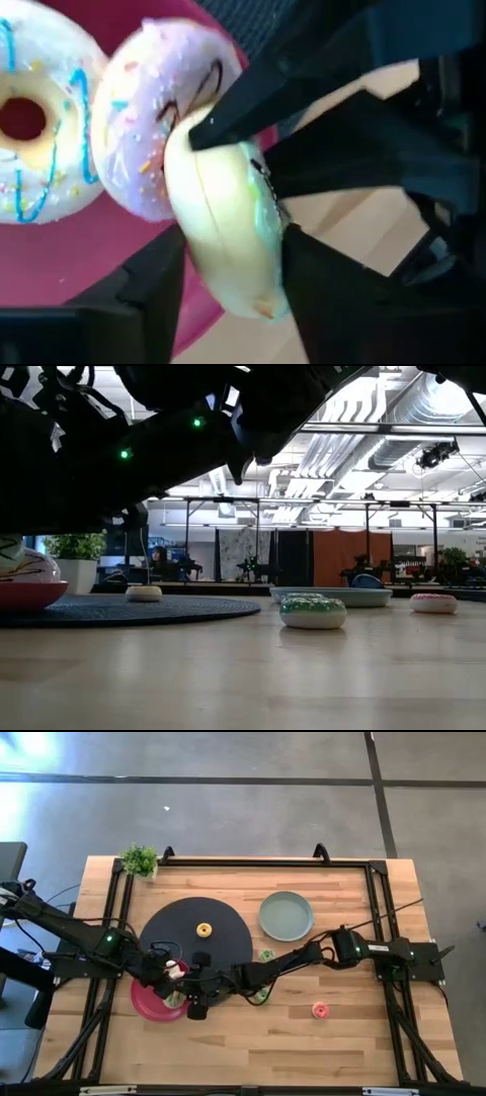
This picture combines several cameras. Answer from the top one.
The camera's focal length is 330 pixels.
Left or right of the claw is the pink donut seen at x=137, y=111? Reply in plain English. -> That's left.
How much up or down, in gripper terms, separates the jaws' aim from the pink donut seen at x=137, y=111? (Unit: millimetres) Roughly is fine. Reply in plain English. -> Roughly 42 mm up.
